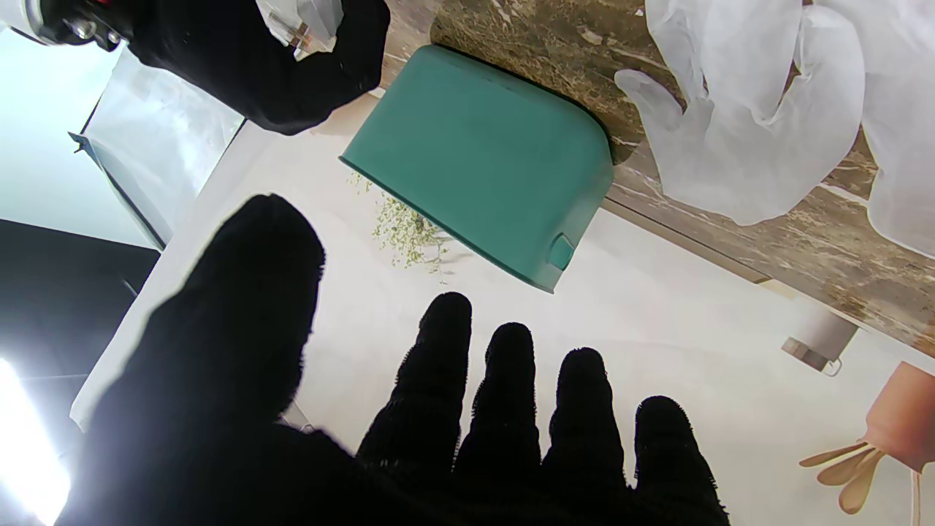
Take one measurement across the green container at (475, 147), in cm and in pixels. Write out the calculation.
True span ~ 14.5 cm
Edges: (443, 229), (536, 86)
Span in pixels = sqrt((536 - 443)**2 + (229 - 86)**2) = 171 px
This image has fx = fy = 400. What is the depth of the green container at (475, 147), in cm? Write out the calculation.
Distance from the camera = focal length * true span / span in pixels = 400 * 14.5 / 171 = 33.9 cm
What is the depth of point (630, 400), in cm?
55.7
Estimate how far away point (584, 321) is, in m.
0.612
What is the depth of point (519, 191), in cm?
32.9
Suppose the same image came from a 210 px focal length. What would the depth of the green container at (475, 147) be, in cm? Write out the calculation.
Distance from the camera = focal length * true span / span in pixels = 210 * 14.5 / 171 = 17.8 cm
